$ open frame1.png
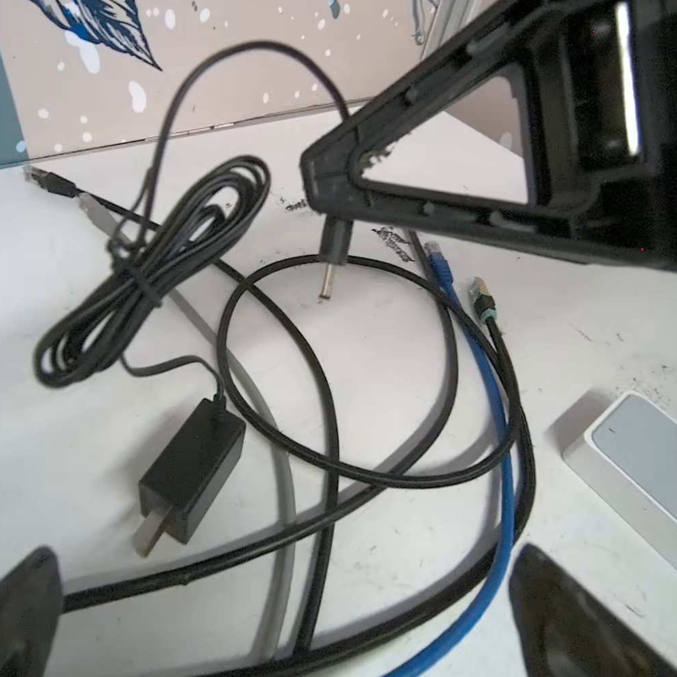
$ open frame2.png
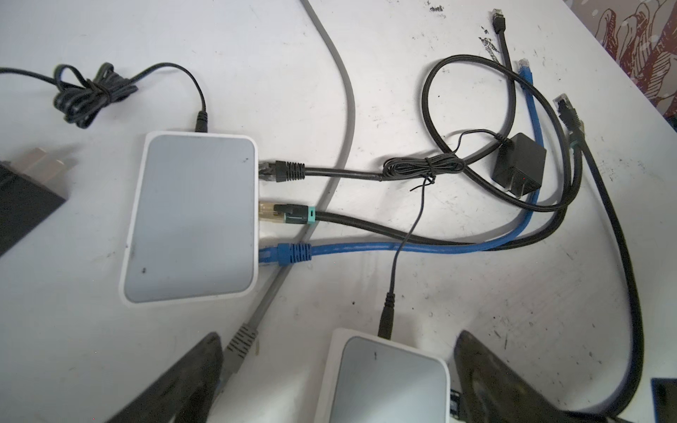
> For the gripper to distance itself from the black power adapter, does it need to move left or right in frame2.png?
left
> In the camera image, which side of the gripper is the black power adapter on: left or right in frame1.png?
left
